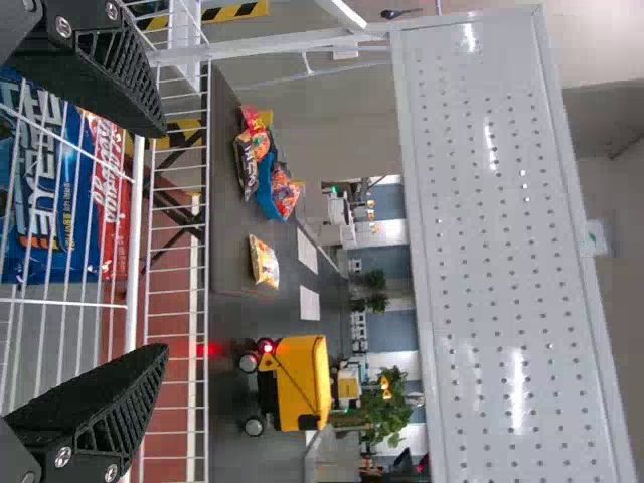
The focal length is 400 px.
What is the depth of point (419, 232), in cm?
45.0
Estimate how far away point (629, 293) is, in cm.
219.6
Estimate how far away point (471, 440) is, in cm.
39.5
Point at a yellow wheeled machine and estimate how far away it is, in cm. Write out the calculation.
Pixel: (289, 364)
Endpoints: (281, 340), (289, 430)
Size in pixels = sqrt((289 - 281)^2 + (430 - 340)^2) = 90 px
Real size: about 73.2 cm
Depth = focal length * real size / size in pixels = 400 * 73.2 / 90 = 325.3 cm
